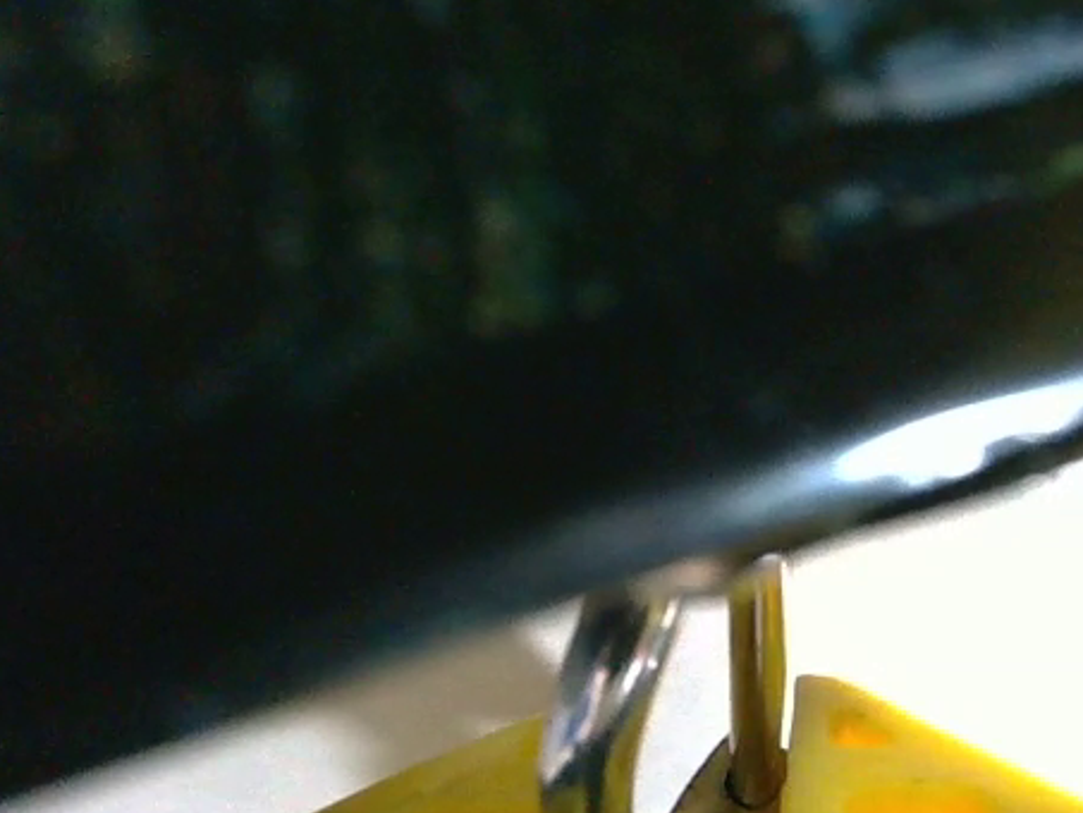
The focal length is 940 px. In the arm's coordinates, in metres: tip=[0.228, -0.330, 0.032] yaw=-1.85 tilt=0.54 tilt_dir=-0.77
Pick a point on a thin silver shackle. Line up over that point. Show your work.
Thin silver shackle: pixel (594, 740)
Going straight down, the gripper lands at: (652, 694)
Gap right in the image ≈ -0.012 m
Gap up in the image ≈ 0.005 m (as if seen from straight overhead; perspective puts the point's pixel below the landing spot)
Image right, in the arm's axes = (cos(yaw), sin(yaw)) = (cos(-1.85), sin(-1.85)) = (-0.276, -0.961)
Image up, in the arm's axes = (-sin(yaw), cos(yaw)) = (0.961, -0.276)
Move = gap right × image right + gap up × image up = -0.012 × (-0.276, -0.961) + 0.005 × (0.961, -0.276) = (0.008, 0.010) m
Goal = tip + move = (0.228, -0.330) + (0.008, 0.010) = (0.236, -0.320) m
Distance to move = √(0.008² + 0.010²) = 0.013 m
Lined up already (within 0.02 m)? 0.013 < 0.02, so yes
